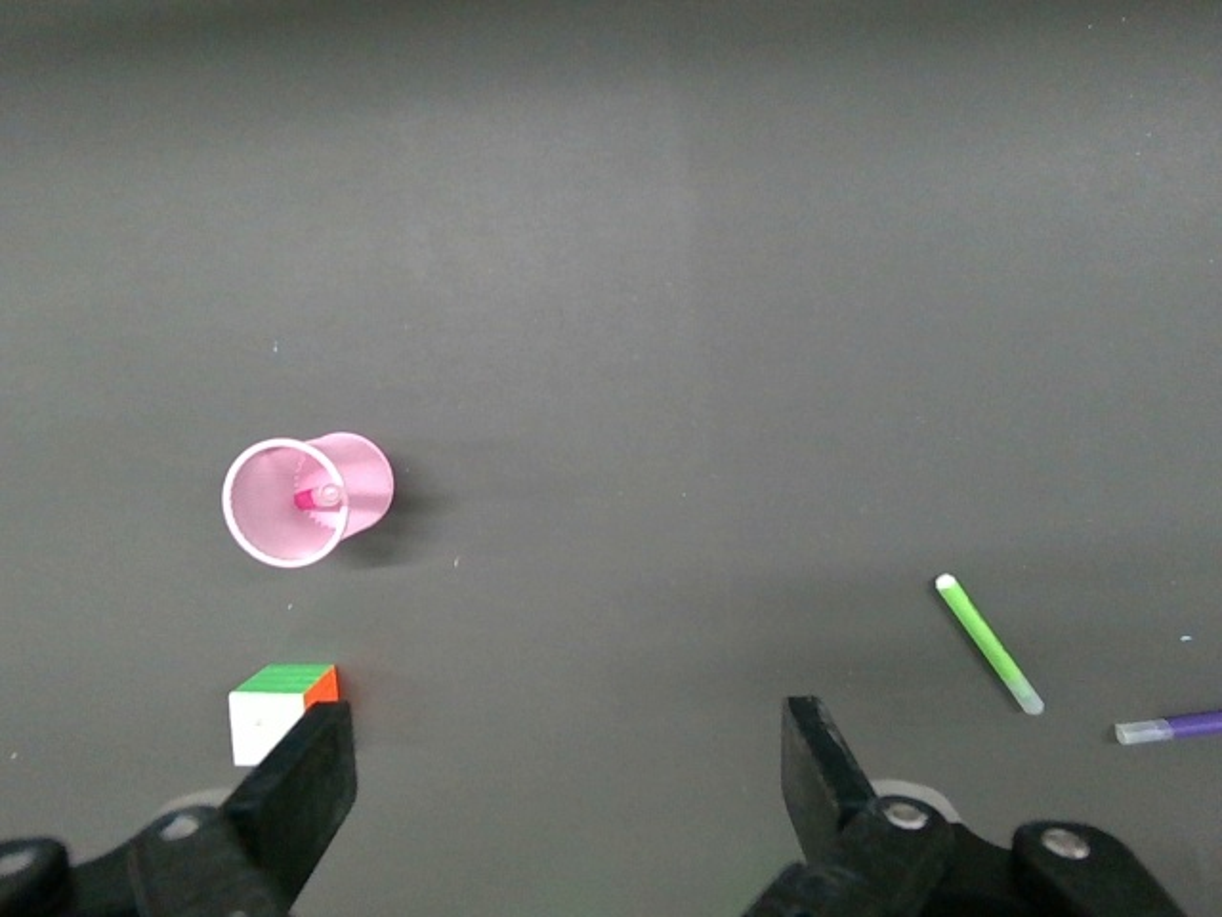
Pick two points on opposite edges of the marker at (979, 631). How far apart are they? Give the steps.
Physical span ≈ 13.8 cm
Edge pixels: (940, 576), (1039, 714)
Span in pixels = √((1039 - 940)² + (714 - 576)²) = 170 px
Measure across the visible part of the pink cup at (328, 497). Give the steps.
Physical span ≈ 12.0 cm
Edge pixels: (224, 508), (391, 492)
Span in pixels = √((391 - 224)² + (508 - 492)²) = 168 px
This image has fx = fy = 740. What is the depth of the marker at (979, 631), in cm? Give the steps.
Distance = focal length · physical span / span in pixels = 740 · 13.8 / 170 = 60.1 cm
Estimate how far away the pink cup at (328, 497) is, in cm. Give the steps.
Distance = focal length · physical span / span in pixels = 740 · 12.0 / 168 = 52.9 cm
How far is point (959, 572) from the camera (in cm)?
57.6
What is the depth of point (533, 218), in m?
0.57
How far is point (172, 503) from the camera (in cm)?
61.6
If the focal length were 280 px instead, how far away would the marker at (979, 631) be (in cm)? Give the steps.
Distance = focal length · physical span / span in pixels = 280 · 13.8 / 170 = 22.7 cm
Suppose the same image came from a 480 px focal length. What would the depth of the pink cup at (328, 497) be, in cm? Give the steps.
Distance = focal length · physical span / span in pixels = 480 · 12.0 / 168 = 34.3 cm
